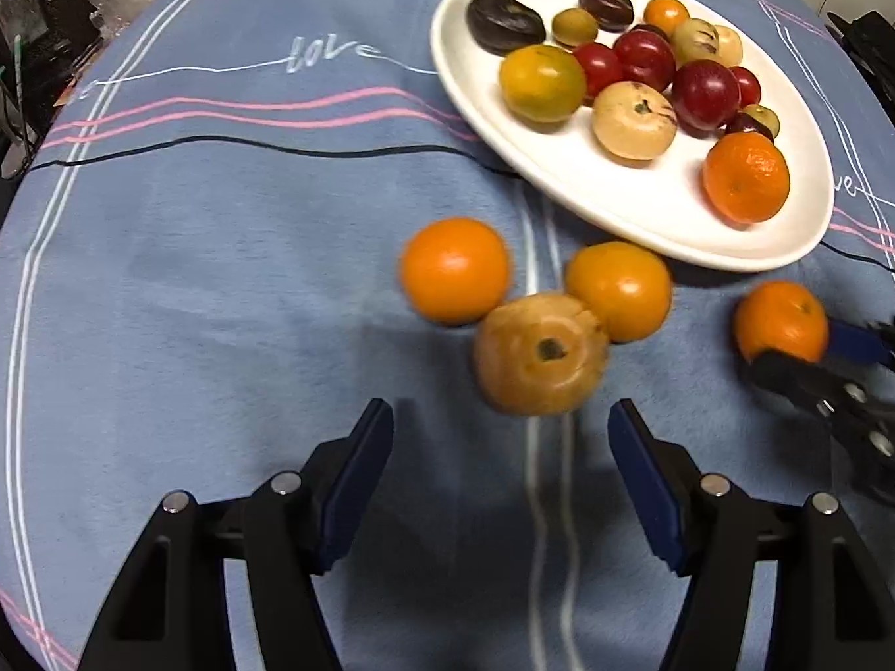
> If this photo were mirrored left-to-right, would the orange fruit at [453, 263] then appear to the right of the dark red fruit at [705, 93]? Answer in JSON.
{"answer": "yes"}
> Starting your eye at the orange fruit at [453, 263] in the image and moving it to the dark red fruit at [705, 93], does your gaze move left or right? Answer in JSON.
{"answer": "right"}
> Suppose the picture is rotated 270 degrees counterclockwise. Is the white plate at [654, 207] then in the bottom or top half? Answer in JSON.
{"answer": "bottom"}
